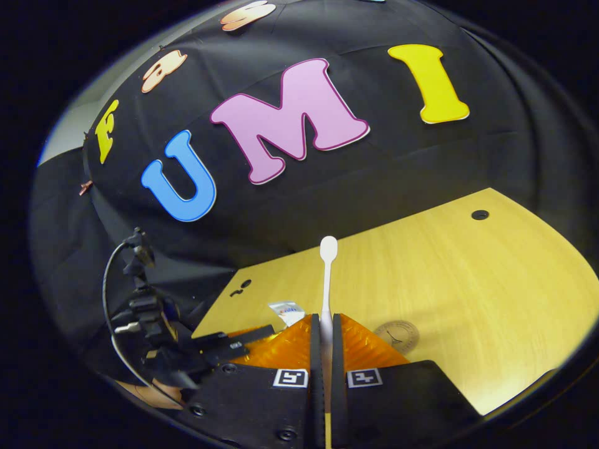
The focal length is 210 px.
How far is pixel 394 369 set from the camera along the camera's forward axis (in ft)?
0.18

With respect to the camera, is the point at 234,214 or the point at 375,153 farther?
the point at 234,214

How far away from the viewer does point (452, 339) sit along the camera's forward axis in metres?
0.20

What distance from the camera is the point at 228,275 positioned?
0.84 meters

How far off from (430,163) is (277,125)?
0.45 m

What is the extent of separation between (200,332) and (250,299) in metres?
0.26

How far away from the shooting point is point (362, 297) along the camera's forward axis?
413mm

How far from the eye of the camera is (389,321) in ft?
1.03

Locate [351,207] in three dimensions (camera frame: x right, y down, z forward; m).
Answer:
(0.158, -0.060, 0.593)

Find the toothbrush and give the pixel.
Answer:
(327, 274)

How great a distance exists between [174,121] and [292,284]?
28.10 inches

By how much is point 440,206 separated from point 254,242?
667 millimetres

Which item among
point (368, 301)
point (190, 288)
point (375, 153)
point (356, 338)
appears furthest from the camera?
point (190, 288)

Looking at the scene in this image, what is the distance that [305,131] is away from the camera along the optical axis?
0.47 m

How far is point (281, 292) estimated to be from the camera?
584mm

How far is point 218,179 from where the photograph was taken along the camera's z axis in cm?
57.5

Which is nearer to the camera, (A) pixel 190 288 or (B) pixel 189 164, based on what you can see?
(B) pixel 189 164

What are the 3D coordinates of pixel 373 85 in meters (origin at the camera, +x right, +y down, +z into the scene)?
(0.174, -0.407, 0.366)
